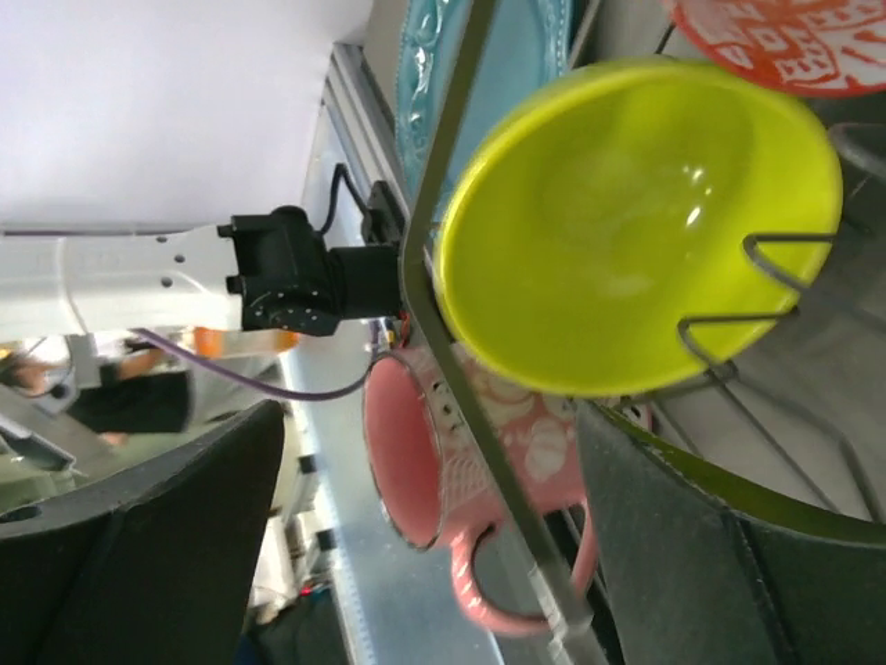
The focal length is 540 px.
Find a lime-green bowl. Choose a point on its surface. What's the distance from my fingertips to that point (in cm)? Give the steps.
Where the fingertips would meet: pixel (429, 411), depth ≈ 14.9 cm
Lime-green bowl: pixel (601, 214), depth ≈ 17.6 cm
Ahead = object depth − fingertip depth = 17.6 − 14.9 = 2.7 cm
Right of the fingertips ≈ 5.5 cm
Down from the fingertips ≈ -6.0 cm
Straight-line distance = √(ahead² + right² + down²) = √(2.7² + 5.5² + (-6.0)²) = 8.6 cm
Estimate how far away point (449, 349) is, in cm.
19.9
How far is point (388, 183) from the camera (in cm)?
50.4
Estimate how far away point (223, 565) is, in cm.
10.6
